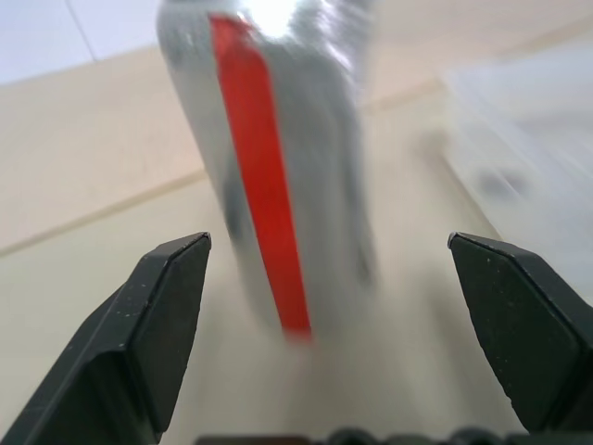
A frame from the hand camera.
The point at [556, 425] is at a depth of 0.065 m.
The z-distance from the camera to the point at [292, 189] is 0.076 m.
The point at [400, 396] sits 0.109 m from the camera.
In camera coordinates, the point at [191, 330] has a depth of 0.084 m.
